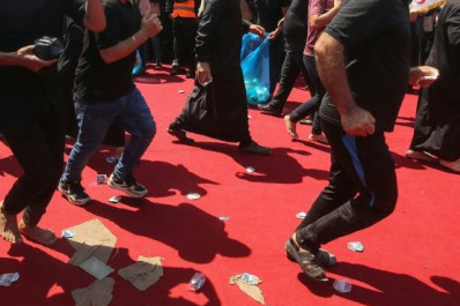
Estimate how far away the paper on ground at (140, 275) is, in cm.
292.3
